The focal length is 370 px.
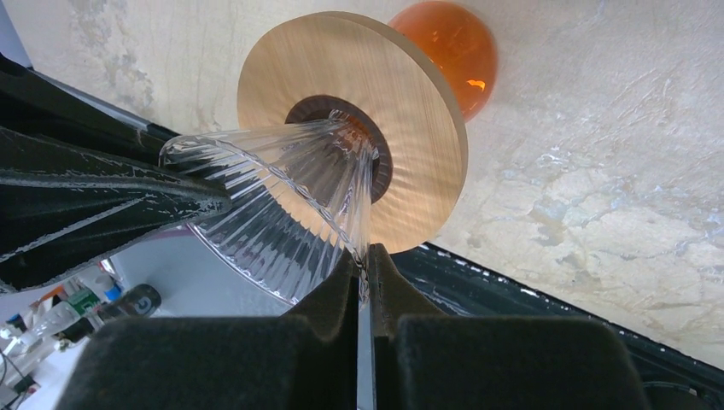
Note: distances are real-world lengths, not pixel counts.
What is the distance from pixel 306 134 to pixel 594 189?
0.22m

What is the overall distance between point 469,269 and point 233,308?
18.40 inches

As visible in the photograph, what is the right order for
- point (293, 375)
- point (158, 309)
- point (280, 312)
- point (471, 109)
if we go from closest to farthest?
point (293, 375), point (471, 109), point (280, 312), point (158, 309)

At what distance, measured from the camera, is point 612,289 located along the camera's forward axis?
1.016 feet

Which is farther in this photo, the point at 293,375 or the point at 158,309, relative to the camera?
the point at 158,309

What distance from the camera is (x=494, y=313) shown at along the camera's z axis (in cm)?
38.0

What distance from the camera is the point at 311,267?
0.562ft

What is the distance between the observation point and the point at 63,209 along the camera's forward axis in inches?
4.80

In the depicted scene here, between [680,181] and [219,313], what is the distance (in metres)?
0.70

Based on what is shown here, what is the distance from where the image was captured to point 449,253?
0.37 meters

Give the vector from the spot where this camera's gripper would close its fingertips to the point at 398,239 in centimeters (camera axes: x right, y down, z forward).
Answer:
(1.6, -0.1, 3.3)

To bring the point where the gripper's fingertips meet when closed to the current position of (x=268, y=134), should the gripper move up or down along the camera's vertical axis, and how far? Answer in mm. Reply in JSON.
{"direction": "up", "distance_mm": 45}

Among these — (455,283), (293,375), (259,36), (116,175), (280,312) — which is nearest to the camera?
(293,375)

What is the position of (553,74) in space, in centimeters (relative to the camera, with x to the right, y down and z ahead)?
(12.1, -8.9, 24.1)

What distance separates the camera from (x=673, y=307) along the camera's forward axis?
29.4 cm

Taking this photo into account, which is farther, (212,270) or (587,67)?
(212,270)

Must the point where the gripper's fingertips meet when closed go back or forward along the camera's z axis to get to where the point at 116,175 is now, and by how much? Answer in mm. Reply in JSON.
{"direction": "back", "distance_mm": 31}

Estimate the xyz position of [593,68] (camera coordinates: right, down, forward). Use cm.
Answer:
(14.0, -8.9, 22.9)

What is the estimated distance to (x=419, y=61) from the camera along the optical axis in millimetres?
138

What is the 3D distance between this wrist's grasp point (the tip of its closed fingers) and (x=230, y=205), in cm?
6.4

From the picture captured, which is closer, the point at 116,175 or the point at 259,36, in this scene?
the point at 116,175

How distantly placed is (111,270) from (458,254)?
847mm

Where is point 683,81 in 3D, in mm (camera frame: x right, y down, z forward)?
(183, -75, 213)

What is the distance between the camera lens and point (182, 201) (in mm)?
145

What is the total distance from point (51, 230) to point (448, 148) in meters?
0.14

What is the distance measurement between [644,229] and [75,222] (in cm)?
33.6

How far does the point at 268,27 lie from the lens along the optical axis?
1.042 feet
